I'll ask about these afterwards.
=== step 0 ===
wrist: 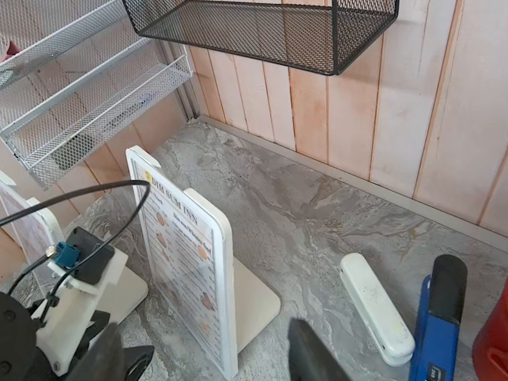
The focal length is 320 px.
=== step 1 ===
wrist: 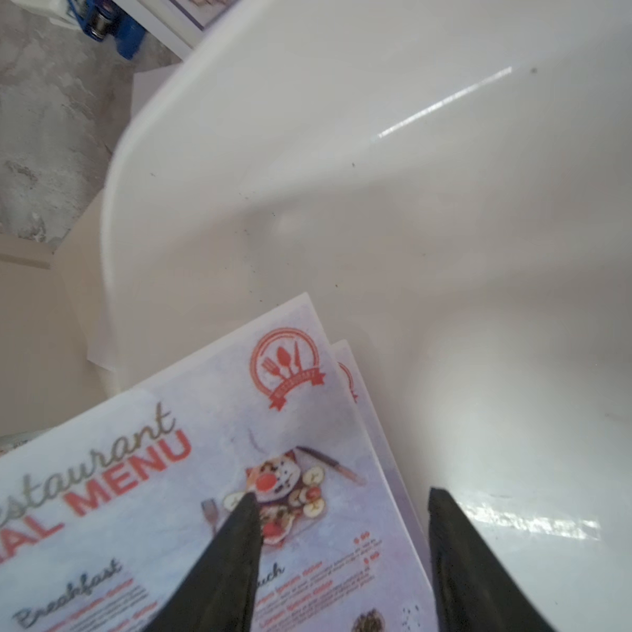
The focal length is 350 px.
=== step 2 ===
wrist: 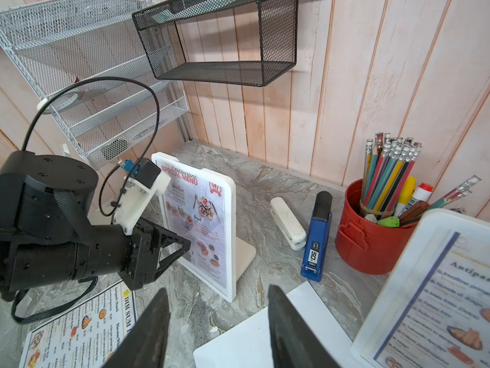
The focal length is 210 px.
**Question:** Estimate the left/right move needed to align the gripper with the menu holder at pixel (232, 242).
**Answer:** 1.5cm right

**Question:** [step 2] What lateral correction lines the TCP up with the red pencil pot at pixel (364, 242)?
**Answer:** 21.0cm right

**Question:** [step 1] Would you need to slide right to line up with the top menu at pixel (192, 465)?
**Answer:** no

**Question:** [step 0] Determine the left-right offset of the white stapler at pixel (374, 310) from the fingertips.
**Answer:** 17.2cm right

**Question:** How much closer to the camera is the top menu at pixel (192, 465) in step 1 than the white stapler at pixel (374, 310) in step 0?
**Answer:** 21.8cm

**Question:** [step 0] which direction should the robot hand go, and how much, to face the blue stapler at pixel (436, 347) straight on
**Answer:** 20.8cm right, 19.2cm down

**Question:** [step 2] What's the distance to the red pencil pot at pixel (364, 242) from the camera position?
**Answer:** about 30.0cm

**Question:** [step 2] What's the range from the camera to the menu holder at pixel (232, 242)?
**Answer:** about 29.7cm

